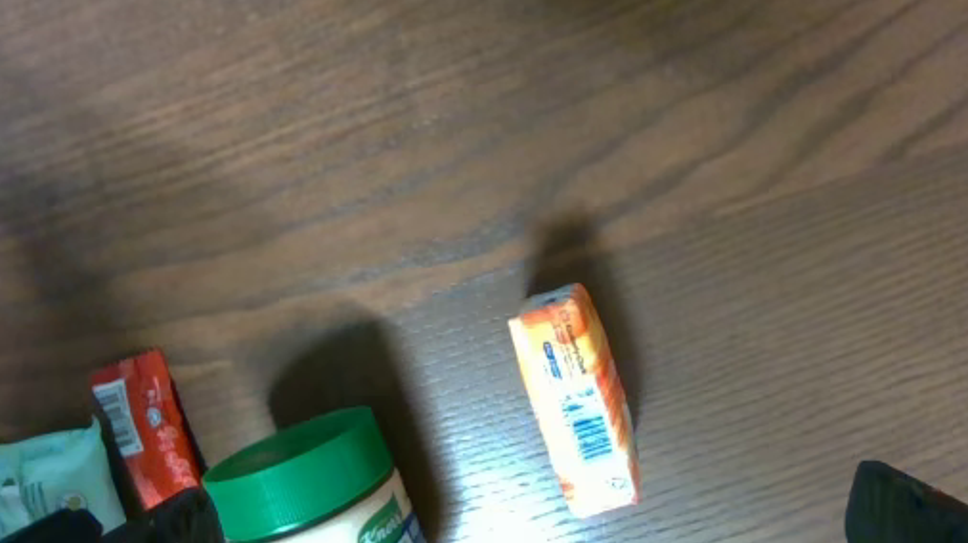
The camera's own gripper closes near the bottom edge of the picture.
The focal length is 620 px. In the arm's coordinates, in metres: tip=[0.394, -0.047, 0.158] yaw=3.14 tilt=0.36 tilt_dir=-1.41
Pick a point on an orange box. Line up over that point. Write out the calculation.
Orange box: at (565, 356)
Where the gripper would land: (540, 382)
Offset right in the picture ≈ 0.008 m
Offset up in the picture ≈ 0.009 m
Picture right, in the arm's axes = (cos(yaw), sin(yaw)) = (cos(3.14), sin(3.14)) = (-1.000, 0.002)
Picture up, in the arm's axes = (-sin(yaw), cos(yaw)) = (-0.002, -1.000)
Move = offset right × picture right + offset up × picture up = 0.008 × (-1.000, 0.002) + 0.009 × (-0.002, -1.000) = (-0.008, -0.009) m
Goal = tip + move = (0.394, -0.047) + (-0.008, -0.009) = (0.386, -0.056) m
Distance to move = √((-0.008)² + (-0.009)²) = 0.012 m
Lined up to begin with (within 0.02 m)? 0.012 < 0.02, so yes
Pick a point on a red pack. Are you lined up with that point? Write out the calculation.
Red pack: at (134, 392)
Where the gripper would land: (540, 382)
Offset right in the picture ≈ -0.177 m
Offset up in the picture ≈ -0.017 m
Picture right, in the arm's axes = (cos(yaw), sin(yaw)) = (cos(3.14), sin(3.14)) = (-1.000, 0.002)
Picture up, in the arm's axes = (-sin(yaw), cos(yaw)) = (-0.002, -1.000)
Move = offset right × picture right + offset up × picture up = -0.177 × (-1.000, 0.002) + (-0.017) × (-0.002, -1.000) = (0.177, 0.017) m
Goal = tip + move = (0.394, -0.047) + (0.177, 0.017) = (0.571, -0.030) m
Distance to move = √(0.177² + 0.017²) = 0.178 m
Lined up (within 0.02 m)? 0.178 ≥ 0.02, so no
